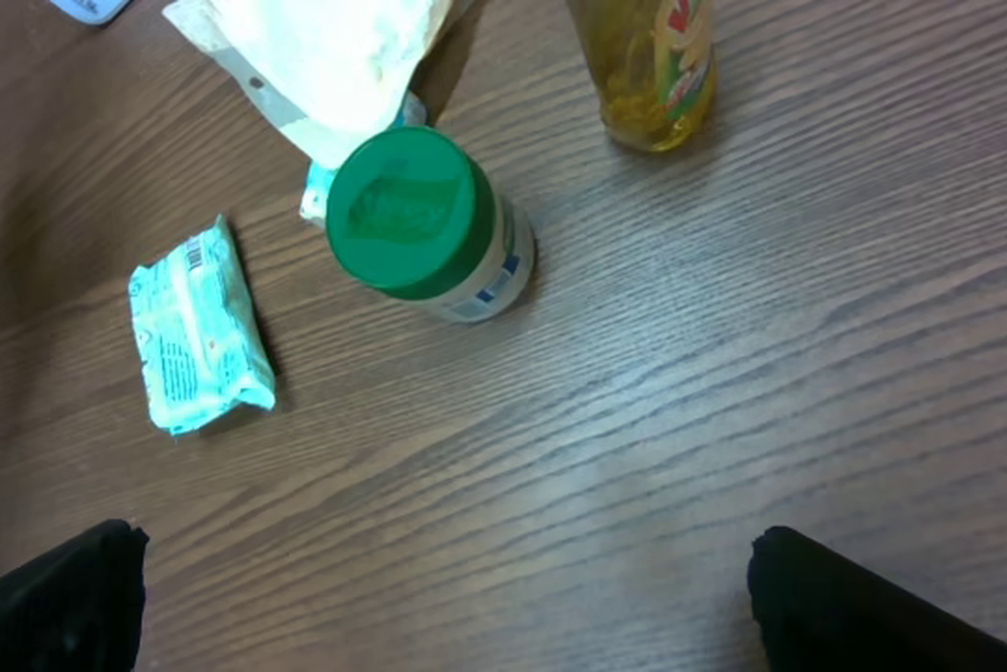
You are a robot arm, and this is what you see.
[request] Tell me the width of the packet at [204, 363] in the real world. Measure in centimetres.
[reply] 7.1 centimeters
